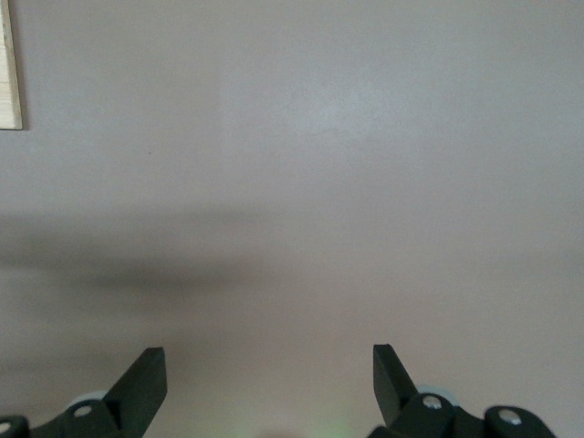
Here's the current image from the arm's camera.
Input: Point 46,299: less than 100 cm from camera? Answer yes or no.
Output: Yes.
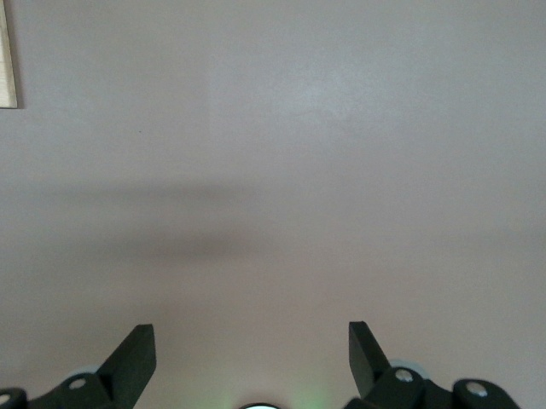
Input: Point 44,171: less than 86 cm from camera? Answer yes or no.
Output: Yes.
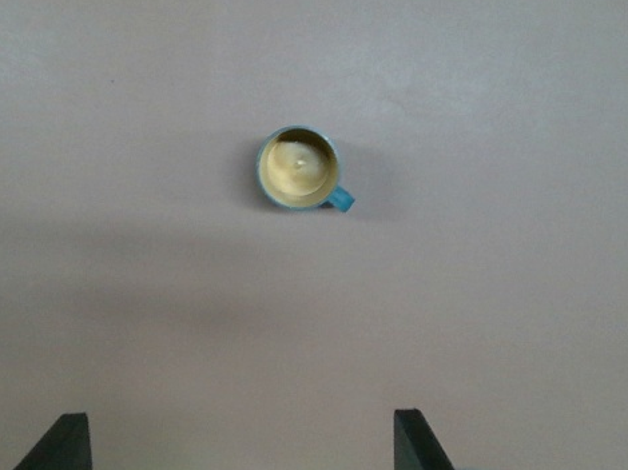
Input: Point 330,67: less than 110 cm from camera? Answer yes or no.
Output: Yes.
